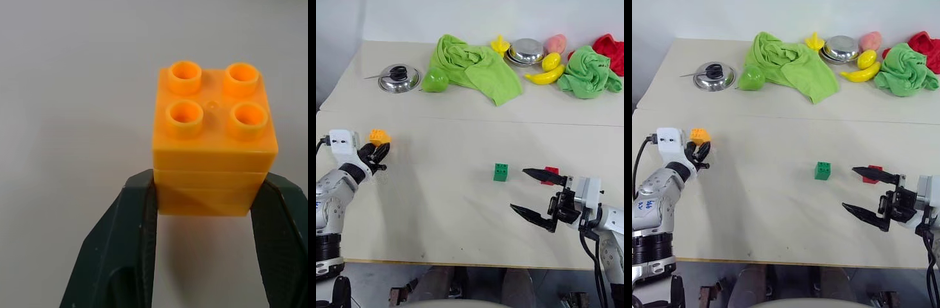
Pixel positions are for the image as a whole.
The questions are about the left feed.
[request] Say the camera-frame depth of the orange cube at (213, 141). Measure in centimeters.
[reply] about 7.6 cm
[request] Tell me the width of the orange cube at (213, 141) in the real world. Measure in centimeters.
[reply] about 3.2 cm
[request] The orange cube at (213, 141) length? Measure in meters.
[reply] about 0.048 m
